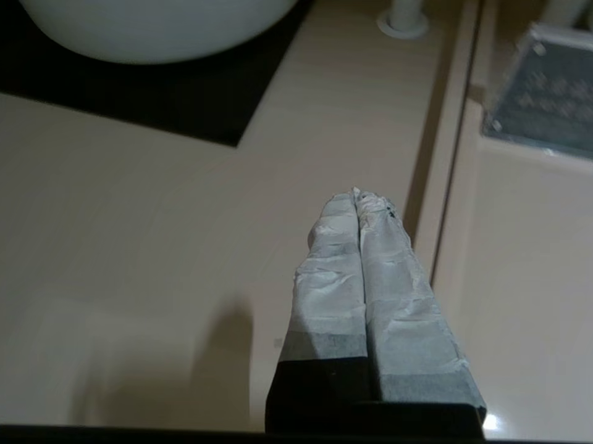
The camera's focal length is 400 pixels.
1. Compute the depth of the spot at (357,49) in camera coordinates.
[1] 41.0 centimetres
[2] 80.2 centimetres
1
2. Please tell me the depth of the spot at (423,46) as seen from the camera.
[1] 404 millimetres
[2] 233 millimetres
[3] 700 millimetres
1
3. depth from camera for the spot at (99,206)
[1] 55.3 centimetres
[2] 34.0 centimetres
2
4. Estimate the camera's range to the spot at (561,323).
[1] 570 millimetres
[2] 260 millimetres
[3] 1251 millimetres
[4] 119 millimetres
2
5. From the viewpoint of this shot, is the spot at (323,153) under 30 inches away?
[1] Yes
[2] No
1
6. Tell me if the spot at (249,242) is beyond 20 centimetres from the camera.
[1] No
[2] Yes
2
